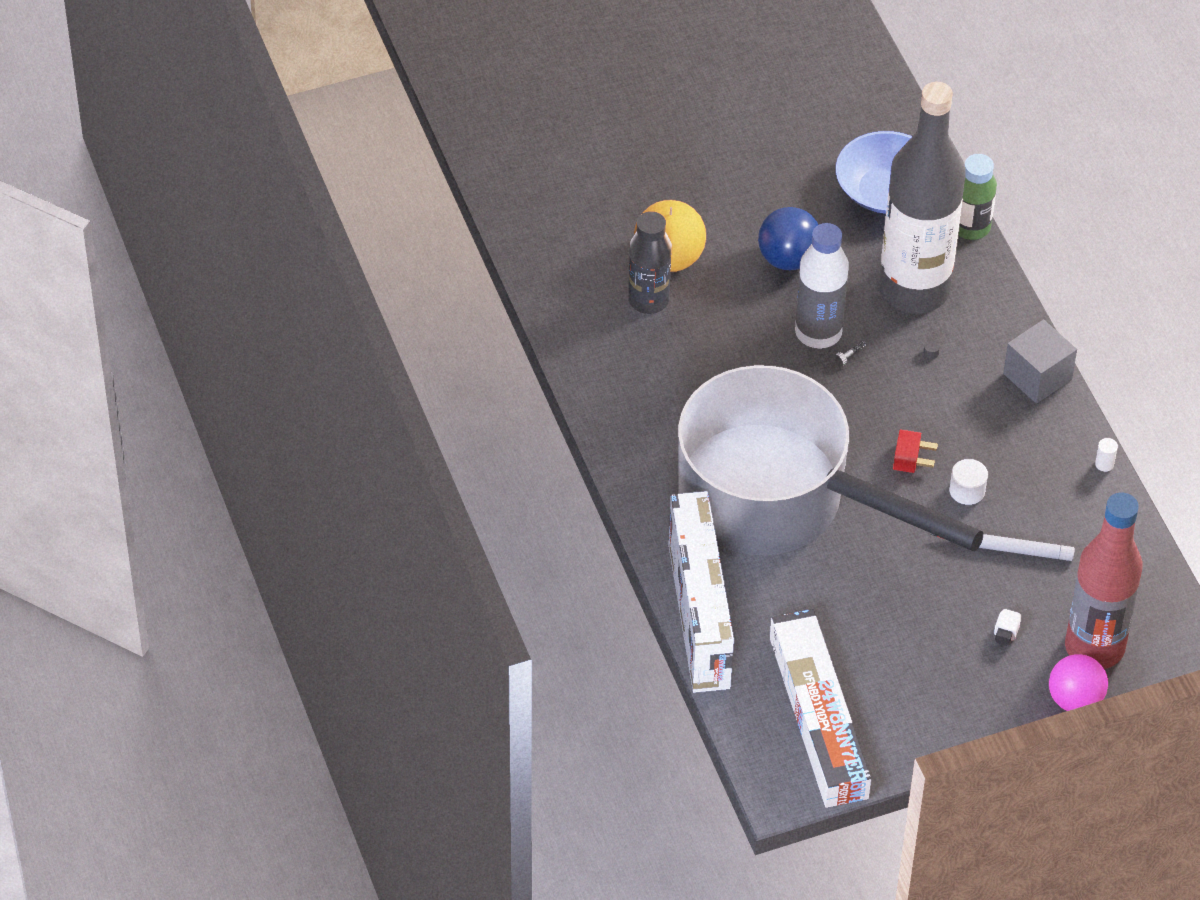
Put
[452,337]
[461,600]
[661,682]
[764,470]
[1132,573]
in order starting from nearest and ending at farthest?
[461,600] → [1132,573] → [764,470] → [661,682] → [452,337]

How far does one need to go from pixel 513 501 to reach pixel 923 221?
3.169 feet

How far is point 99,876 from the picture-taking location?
4.547 meters

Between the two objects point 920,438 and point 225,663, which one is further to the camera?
point 225,663

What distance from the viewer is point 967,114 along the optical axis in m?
5.270

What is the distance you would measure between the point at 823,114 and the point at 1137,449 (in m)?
0.808

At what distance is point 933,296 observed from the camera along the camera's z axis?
4168mm

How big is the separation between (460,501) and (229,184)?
2.514ft

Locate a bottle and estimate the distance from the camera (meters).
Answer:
[822, 289], 4.078 meters

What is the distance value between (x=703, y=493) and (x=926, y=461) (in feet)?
0.854

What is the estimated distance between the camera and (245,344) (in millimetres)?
4339

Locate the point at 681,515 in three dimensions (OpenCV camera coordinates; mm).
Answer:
(80, 64, 3914)

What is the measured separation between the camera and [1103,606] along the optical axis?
382.9 centimetres

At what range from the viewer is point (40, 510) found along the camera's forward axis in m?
4.591

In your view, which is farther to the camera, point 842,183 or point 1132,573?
point 842,183

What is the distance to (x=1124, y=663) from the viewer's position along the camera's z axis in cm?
391.9

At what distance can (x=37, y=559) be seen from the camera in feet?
15.362

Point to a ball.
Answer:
(1077, 682)

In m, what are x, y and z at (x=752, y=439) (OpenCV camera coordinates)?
(0.156, -0.011, 4.076)
